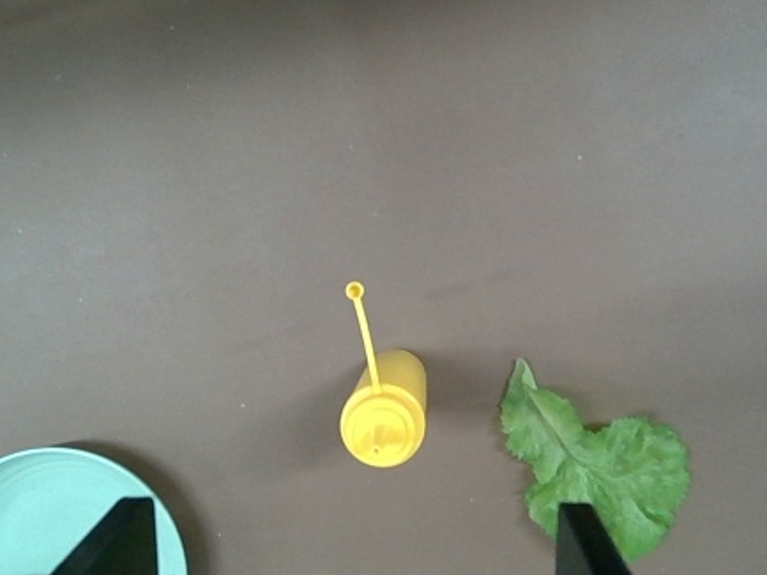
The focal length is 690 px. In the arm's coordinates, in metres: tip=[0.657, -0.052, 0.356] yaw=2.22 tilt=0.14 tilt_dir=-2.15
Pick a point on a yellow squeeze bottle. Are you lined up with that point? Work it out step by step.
Yellow squeeze bottle: at (386, 411)
Going straight down, the gripper lands at: (409, 359)
Gap right in the image ≈ -0.009 m
Gap up in the image ≈ -0.015 m
Image right, in the arm's axes = (cos(yaw), sin(yaw)) = (cos(2.22), sin(2.22)) = (-0.605, 0.797)
Image up, in the arm's axes = (-sin(yaw), cos(yaw)) = (-0.797, -0.605)
Move = gap right * image right + gap up * image up = -0.009 * (-0.605, 0.797) + (-0.015) * (-0.797, -0.605) = (0.017, 0.002) m
Target = tip + move = (0.657, -0.052) + (0.017, 0.002) = (0.674, -0.050) m
Distance to move = sqrt(0.017^2 + 0.002^2) = 0.017 m
Lined up (within 0.02 m)? 0.017 < 0.02, so yes
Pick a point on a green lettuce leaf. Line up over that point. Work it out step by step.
Green lettuce leaf: at (624, 467)
Going straight down, the gripper lands at: (409, 359)
Gap right in the image ≈ 0.156 m
Gap up in the image ≈ -0.087 m
Image right, in the arm's axes = (cos(yaw), sin(yaw)) = (cos(2.22), sin(2.22)) = (-0.605, 0.797)
Image up, in the arm's axes = (-sin(yaw), cos(yaw)) = (-0.797, -0.605)
Move = gap right * image right + gap up * image up = 0.156 * (-0.605, 0.797) + (-0.087) * (-0.797, -0.605) = (-0.025, 0.177) m
Target = tip + move = (0.657, -0.052) + (-0.025, 0.177) = (0.632, 0.125) m
Distance to move = sqrt((-0.025)^2 + 0.177^2) = 0.179 m
Lined up before the move (within 0.02 m)? 0.179 >= 0.02, so no
